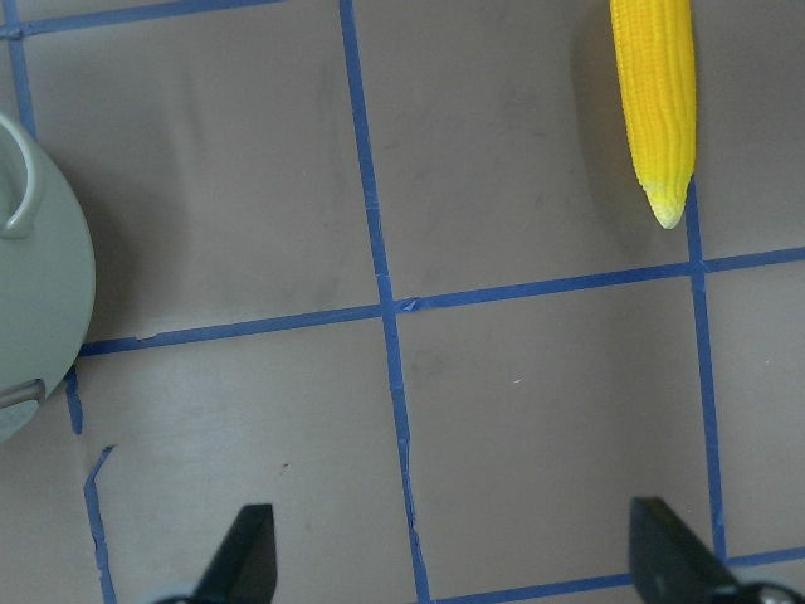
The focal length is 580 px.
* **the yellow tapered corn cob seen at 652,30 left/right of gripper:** right
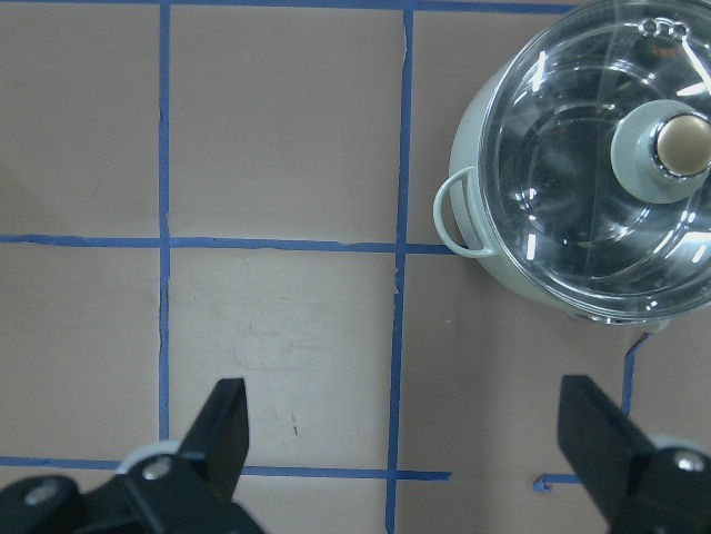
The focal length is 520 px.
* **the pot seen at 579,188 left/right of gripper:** right
